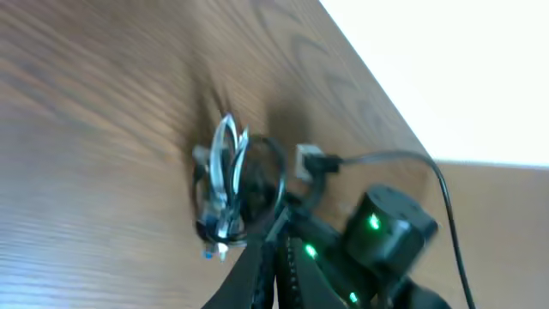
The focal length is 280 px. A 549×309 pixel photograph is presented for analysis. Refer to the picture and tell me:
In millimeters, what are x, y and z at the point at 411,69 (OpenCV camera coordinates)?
(297, -190, 611)

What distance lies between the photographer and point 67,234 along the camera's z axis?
0.252 meters

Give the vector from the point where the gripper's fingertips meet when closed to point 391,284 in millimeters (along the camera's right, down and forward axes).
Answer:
(99, 77, 141)

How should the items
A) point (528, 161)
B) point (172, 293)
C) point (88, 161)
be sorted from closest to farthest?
1. point (88, 161)
2. point (172, 293)
3. point (528, 161)

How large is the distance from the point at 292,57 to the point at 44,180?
353 mm

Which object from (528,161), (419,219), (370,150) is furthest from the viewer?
(528,161)

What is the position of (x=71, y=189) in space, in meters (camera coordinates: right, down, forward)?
(-0.187, 0.031, 0.251)

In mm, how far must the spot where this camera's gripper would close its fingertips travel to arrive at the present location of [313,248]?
199

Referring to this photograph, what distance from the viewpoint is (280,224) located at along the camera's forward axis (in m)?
0.291

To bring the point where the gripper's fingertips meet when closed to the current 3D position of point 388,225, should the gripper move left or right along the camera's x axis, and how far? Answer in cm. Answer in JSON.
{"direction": "right", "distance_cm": 9.2}

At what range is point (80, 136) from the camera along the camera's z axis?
25.2 centimetres

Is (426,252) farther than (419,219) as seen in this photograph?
Yes

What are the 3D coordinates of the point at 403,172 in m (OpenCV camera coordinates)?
(0.374, 0.050, 0.819)

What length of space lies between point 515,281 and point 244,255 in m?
1.024

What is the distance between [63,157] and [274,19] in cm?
31.8

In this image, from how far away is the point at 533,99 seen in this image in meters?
0.612

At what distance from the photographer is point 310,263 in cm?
7.4

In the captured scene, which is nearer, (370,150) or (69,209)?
(69,209)

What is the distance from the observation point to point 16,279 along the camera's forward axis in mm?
230

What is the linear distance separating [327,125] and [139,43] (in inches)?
13.55

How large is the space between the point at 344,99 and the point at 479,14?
10.19 inches

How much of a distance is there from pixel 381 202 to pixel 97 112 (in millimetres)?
272

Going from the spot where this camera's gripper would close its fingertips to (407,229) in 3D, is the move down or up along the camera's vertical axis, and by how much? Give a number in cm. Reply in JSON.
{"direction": "down", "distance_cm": 2.6}

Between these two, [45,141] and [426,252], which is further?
[426,252]

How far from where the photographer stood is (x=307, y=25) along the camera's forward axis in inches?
18.17

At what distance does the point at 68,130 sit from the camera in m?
0.245

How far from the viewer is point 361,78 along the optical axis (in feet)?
1.974
